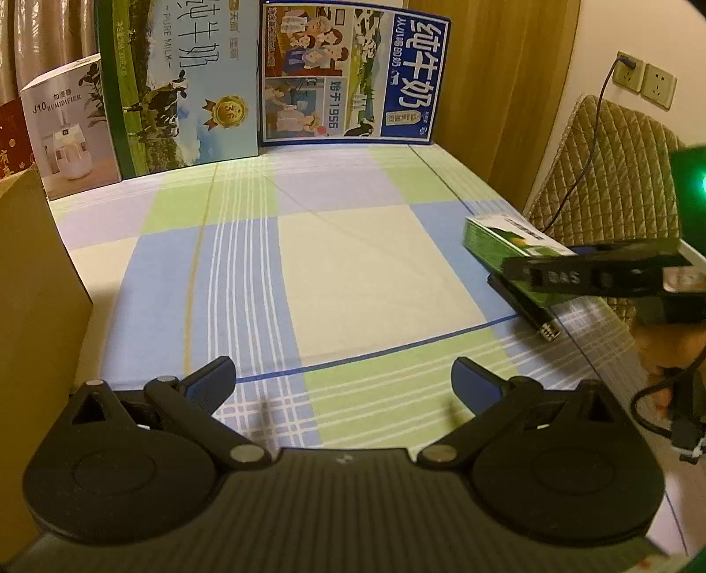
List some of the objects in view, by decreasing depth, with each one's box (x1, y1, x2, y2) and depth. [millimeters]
- blue milk carton box: [261, 0, 450, 145]; 406 mm
- green milk carton box: [95, 0, 260, 179]; 315 mm
- black pen: [488, 272, 561, 342]; 233 mm

